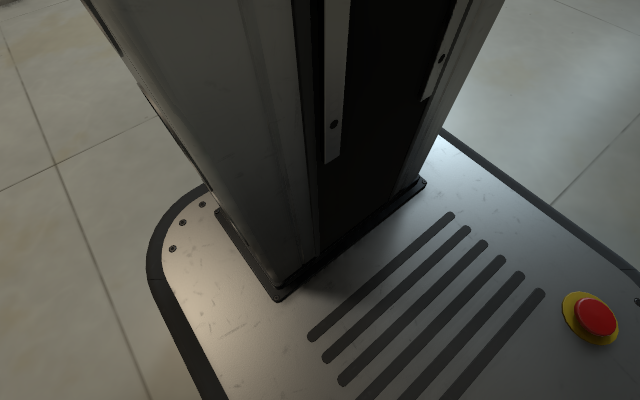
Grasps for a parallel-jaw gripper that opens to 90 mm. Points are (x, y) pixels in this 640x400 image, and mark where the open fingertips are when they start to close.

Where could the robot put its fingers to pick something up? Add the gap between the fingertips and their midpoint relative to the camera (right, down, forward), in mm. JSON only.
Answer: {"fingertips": [[574, 285], [613, 351]], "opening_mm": 59, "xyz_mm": [257, 110, 268]}

